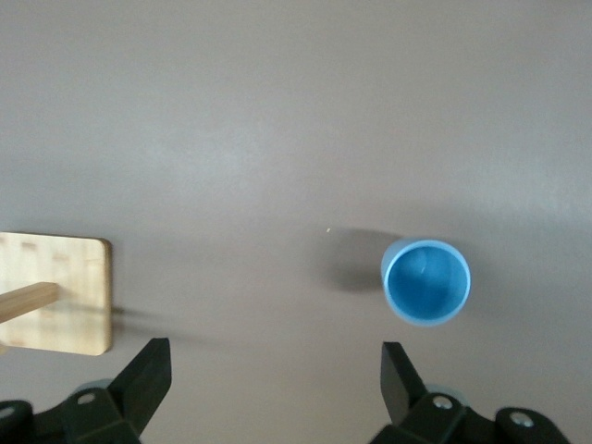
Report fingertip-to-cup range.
approx. 307 millimetres

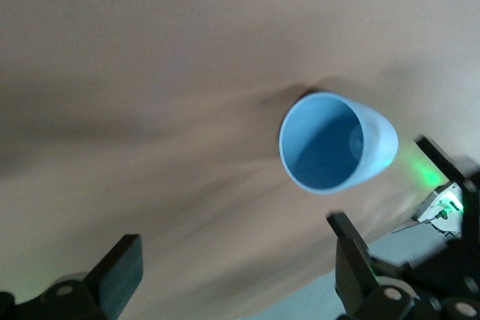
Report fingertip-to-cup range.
approx. 210 millimetres

